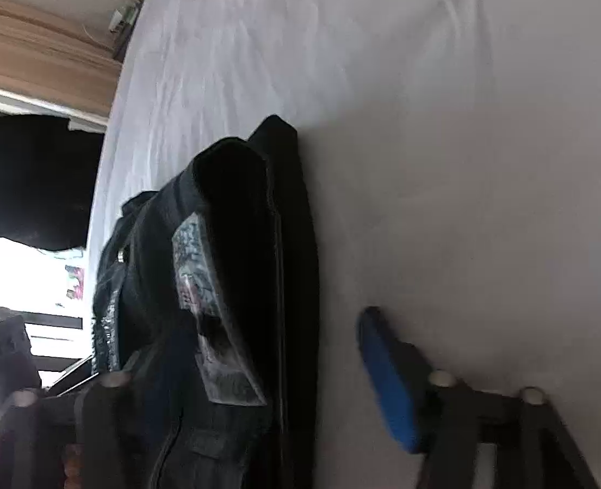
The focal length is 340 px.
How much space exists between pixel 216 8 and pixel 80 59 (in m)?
1.591

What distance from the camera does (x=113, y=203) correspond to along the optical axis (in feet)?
1.438

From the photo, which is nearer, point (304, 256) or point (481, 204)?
point (481, 204)

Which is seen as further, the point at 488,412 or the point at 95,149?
the point at 95,149

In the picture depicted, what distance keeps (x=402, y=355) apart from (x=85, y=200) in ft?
3.907

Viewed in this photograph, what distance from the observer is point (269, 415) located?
0.400ft

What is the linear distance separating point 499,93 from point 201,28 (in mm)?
357

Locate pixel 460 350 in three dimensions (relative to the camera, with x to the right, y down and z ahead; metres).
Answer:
(0.055, 0.037, 0.101)

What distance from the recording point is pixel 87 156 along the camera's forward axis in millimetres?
1015

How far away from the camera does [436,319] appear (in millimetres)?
110

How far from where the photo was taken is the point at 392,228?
0.418ft

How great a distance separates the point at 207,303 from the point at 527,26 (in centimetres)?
17.4

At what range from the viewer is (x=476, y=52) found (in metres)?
0.103

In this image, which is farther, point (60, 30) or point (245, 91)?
point (60, 30)

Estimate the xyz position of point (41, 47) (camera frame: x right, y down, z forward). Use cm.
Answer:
(-132.9, -100.8, 110.0)

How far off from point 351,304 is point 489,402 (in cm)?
7.3

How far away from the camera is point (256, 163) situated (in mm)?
146

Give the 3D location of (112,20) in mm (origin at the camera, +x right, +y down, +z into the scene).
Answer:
(-1035, -1240, 1327)

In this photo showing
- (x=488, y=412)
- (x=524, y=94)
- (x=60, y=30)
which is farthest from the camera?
(x=60, y=30)

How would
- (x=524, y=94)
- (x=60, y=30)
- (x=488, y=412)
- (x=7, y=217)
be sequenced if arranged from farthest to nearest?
(x=60, y=30), (x=7, y=217), (x=524, y=94), (x=488, y=412)

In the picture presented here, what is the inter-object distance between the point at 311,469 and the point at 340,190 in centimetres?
13.2

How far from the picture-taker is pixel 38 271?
203.3 centimetres

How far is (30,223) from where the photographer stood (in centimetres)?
87.2
